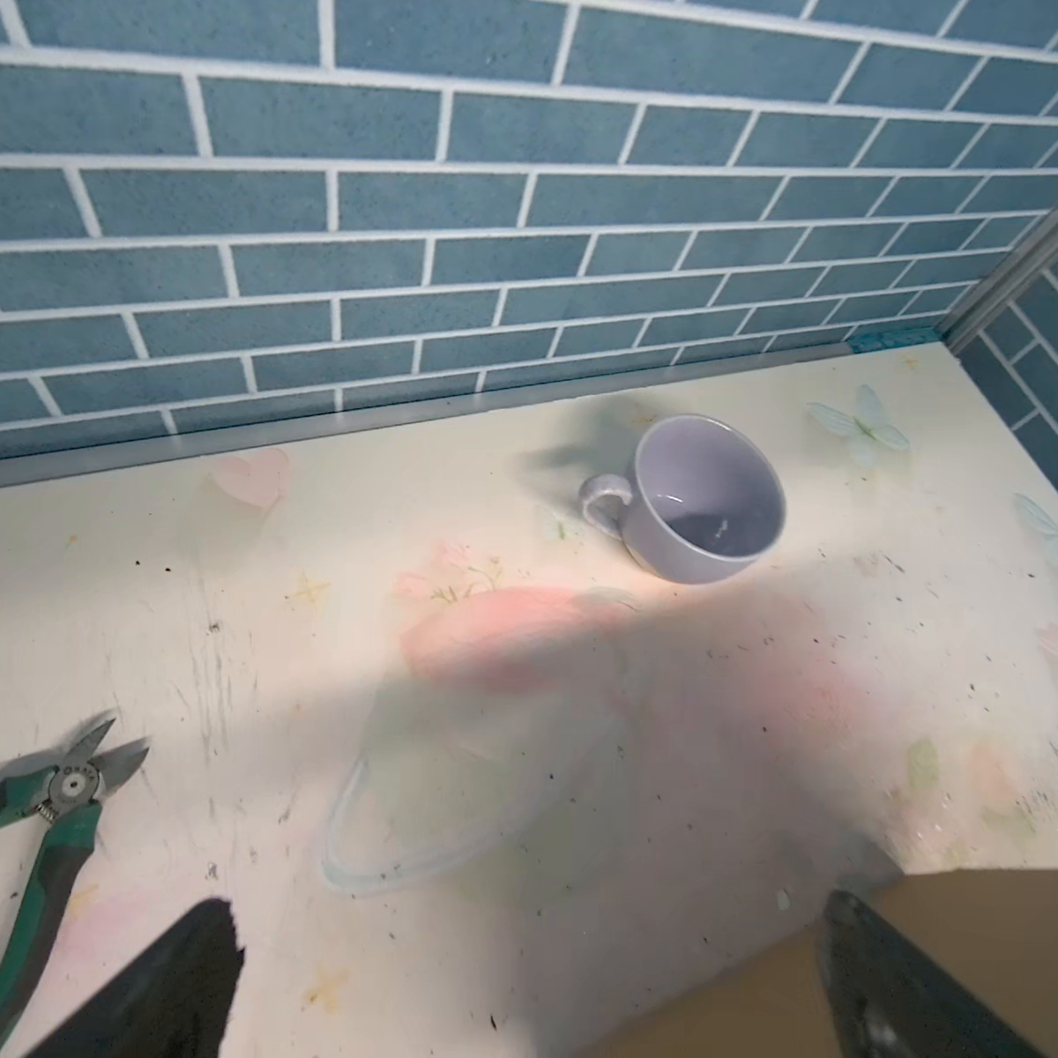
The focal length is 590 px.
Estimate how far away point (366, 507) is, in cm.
44.6
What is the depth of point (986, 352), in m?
0.756
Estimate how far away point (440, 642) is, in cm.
41.4
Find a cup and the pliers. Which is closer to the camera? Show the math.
Cup: at (698, 494), depth ≈ 48.4 cm
Pliers: at (63, 791), depth ≈ 31.6 cm
Comparison: 31.6 < 48.4
Closer to the camera: pliers
